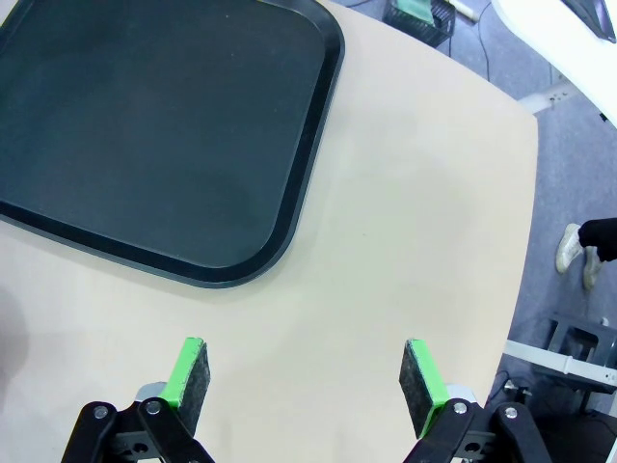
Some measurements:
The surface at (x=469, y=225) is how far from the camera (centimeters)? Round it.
31 centimeters

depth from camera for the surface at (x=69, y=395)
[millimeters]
220 millimeters

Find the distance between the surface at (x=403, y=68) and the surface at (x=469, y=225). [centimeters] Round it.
16 centimeters

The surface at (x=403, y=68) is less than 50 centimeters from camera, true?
Yes

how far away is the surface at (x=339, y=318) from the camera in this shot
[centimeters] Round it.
28 centimeters

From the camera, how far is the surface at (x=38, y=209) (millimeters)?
217 millimeters

